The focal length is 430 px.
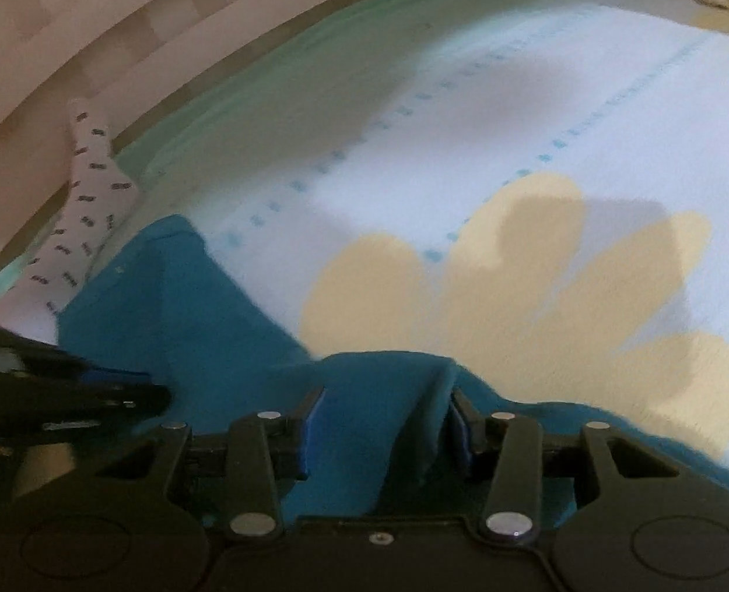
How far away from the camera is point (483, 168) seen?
0.275 meters

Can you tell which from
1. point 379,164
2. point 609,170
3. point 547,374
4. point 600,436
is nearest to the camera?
point 600,436

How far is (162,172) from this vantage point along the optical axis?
0.485 metres

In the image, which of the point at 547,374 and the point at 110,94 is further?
the point at 110,94

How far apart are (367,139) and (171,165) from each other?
281mm

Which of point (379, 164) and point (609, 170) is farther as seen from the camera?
point (379, 164)

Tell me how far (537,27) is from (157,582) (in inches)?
23.46

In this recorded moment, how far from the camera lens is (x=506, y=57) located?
39.4cm

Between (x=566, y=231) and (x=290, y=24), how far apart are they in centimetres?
60.0

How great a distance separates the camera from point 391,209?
0.278m

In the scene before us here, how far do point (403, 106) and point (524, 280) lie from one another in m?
0.245

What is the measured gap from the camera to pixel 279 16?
0.576m

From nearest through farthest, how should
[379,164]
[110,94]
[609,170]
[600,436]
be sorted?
[600,436] < [609,170] < [379,164] < [110,94]

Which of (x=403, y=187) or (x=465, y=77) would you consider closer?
(x=403, y=187)

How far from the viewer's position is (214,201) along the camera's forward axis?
1.230 ft

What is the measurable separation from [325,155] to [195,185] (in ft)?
0.503

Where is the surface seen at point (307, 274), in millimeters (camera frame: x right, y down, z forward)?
(-35, -13, 264)

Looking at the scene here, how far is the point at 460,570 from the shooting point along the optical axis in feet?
0.156

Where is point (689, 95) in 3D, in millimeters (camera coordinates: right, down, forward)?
(273, -176, 264)

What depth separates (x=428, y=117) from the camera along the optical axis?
13.59 inches

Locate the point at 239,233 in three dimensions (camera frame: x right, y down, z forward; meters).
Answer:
(-0.096, -0.048, 0.321)

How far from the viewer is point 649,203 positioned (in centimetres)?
20.9

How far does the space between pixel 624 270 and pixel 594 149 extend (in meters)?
0.112
